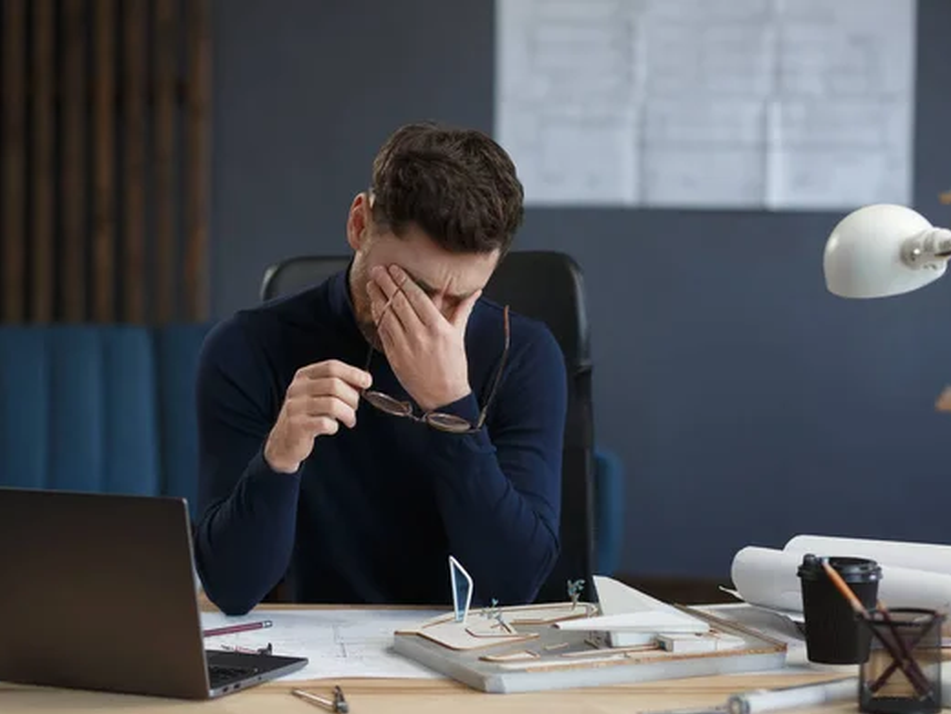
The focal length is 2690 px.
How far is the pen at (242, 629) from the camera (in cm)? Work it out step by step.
Edge pixels: (203, 633), (272, 623)
Actual span across the view ≈ 8.1 cm
Span in the image = √((272 − 203)² + (633 − 623)²) = 70 px
Distance from the camera = focal length × actual span / span in the image = 2690 × 8.1 / 70 = 311.3 cm
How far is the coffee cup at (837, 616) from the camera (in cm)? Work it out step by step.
Edge pixels: (838, 556), (838, 665)
Actual span across the view ≈ 11.6 cm
Span in the image = 665 − 556 = 109 px
Distance from the camera = focal length × actual span / span in the image = 2690 × 11.6 / 109 = 286.3 cm
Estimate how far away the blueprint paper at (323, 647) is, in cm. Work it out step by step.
Edge pixels: (202, 615), (427, 620)
Actual span across the view ≈ 25.4 cm
Span in the image = √((427 − 202)² + (620 − 615)²) = 225 px
Distance from the camera = focal length × actual span / span in the image = 2690 × 25.4 / 225 = 303.7 cm
